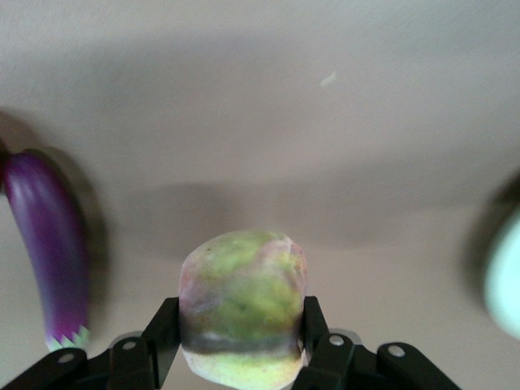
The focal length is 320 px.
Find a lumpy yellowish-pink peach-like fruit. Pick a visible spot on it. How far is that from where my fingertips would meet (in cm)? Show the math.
Where the fingertips would meet: pixel (241, 310), depth ≈ 16.4 cm
Lumpy yellowish-pink peach-like fruit: pixel (243, 305), depth ≈ 13.3 cm
Ahead = object depth - fingertip depth = 13.3 - 16.4 = -3.1 cm
Right of the fingertips ≈ 0.3 cm
Down from the fingertips ≈ -1.4 cm
Straight-line distance = sqrt(ahead^2 + right^2 + down^2) = sqrt((-3.1)^2 + 0.3^2 + (-1.4)^2) = 3.4 cm
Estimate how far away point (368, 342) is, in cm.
33.7
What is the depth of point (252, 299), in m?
0.133
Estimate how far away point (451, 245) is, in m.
0.273
